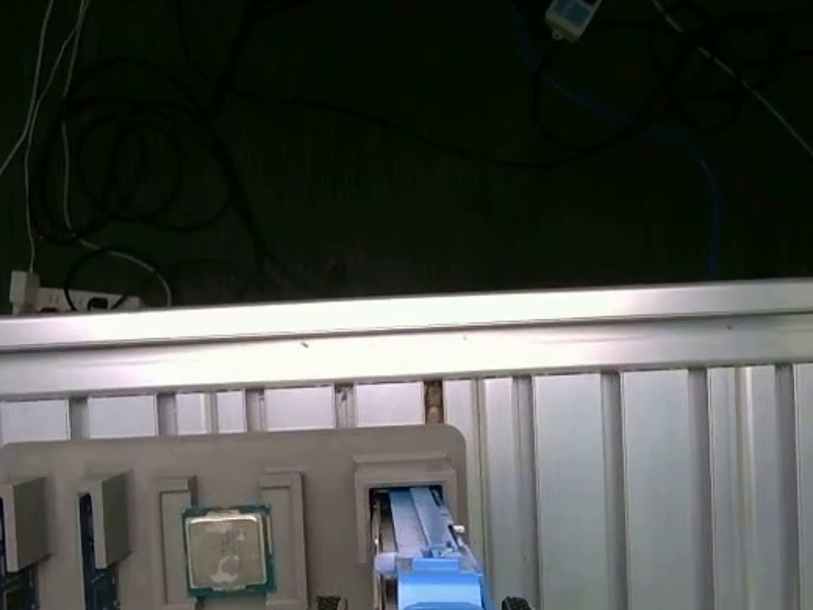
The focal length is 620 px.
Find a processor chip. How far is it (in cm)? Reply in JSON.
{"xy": [227, 551], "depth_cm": 25.7}
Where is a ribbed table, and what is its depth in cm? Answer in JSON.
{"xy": [673, 501], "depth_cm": 27.9}
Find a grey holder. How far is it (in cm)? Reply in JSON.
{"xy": [407, 448], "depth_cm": 26.8}
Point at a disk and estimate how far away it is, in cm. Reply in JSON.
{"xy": [438, 595], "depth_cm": 12.2}
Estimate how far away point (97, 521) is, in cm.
24.6
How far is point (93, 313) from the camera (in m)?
0.274
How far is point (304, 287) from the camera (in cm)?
109.3
